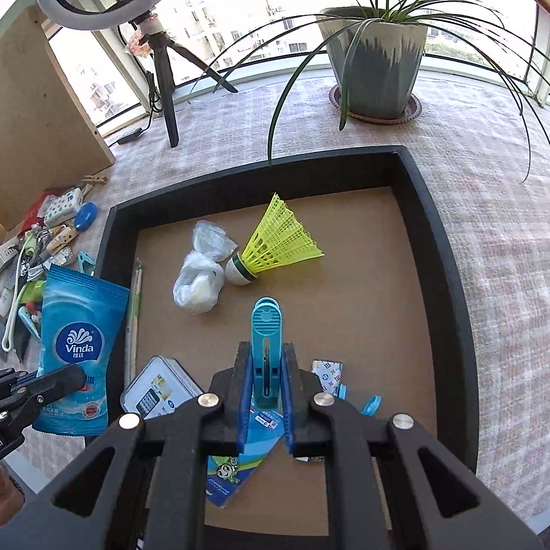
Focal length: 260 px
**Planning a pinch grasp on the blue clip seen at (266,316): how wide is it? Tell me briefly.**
roughly 0.5 inches

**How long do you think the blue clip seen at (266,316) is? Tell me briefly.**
Roughly 2.2 inches.

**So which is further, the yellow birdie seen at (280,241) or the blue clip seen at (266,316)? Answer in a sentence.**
The yellow birdie is the farther one.

